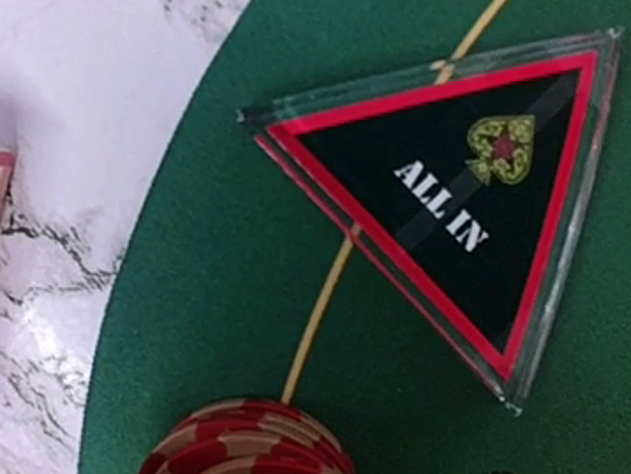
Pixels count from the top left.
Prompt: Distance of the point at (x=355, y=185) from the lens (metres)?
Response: about 0.102 m

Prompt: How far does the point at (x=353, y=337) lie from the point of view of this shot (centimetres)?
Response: about 10.7 cm

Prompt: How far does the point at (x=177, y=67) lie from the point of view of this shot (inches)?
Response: about 4.2 in

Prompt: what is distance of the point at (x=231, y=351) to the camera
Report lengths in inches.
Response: about 4.3 in

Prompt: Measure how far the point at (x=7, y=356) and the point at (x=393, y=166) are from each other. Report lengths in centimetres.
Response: about 8.5 cm

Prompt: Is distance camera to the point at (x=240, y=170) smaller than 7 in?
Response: yep

